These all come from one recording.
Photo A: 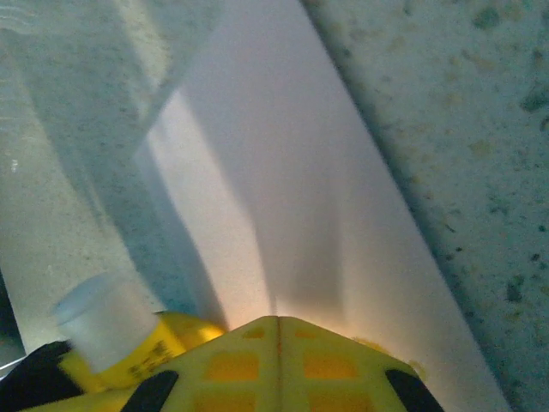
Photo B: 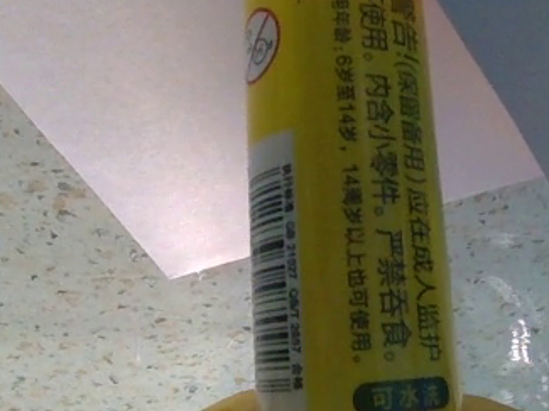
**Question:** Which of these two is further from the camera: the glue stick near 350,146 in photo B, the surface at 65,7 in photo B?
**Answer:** The surface at 65,7 in photo B

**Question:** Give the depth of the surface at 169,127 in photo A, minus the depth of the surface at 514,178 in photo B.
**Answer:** -0.024 m

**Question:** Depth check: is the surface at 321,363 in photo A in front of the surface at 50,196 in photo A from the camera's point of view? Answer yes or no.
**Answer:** Yes

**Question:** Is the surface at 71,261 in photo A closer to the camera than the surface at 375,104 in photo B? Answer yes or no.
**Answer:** No

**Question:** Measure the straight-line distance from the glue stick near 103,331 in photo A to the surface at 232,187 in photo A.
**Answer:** 0.059 m

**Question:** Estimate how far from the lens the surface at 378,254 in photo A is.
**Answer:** 0.084 m

